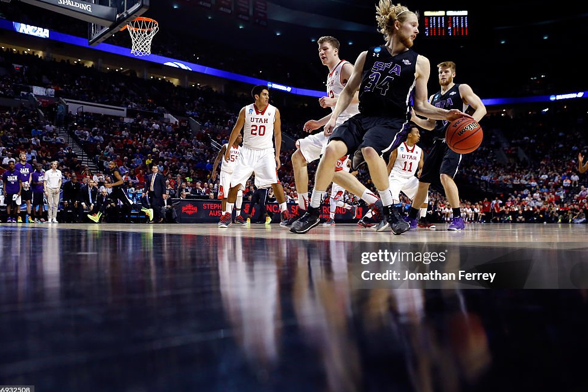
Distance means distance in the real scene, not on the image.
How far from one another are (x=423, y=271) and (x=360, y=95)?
2908 millimetres

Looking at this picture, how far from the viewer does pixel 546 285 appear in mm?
1057

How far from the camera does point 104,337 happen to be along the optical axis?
60 centimetres

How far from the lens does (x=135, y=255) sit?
6.10ft

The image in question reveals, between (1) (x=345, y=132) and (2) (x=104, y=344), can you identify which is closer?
(2) (x=104, y=344)

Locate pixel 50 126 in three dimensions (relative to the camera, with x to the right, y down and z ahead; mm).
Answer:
(-9585, -2716, 18227)

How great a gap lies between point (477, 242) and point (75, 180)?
11431 mm

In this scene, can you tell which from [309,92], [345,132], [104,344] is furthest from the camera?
[309,92]

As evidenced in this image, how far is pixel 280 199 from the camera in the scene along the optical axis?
690cm

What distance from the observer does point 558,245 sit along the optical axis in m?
2.29

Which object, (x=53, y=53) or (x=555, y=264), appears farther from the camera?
(x=53, y=53)

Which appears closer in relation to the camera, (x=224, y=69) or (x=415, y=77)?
(x=415, y=77)

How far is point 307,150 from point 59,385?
15.7 ft

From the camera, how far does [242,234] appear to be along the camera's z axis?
13.0 feet

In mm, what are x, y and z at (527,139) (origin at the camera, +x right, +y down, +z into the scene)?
(15375, -3754, 30672)

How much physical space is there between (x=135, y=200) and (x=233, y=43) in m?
20.3

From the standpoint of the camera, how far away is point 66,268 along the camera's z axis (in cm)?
138

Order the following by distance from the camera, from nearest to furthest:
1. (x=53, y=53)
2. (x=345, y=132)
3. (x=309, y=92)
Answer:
(x=345, y=132)
(x=53, y=53)
(x=309, y=92)

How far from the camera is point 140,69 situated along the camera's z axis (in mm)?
28753

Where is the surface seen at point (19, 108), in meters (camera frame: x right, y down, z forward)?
(-11.22, -3.56, 18.94)

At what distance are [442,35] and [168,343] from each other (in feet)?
90.8

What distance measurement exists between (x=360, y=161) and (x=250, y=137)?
2943mm

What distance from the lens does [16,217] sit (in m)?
11.0
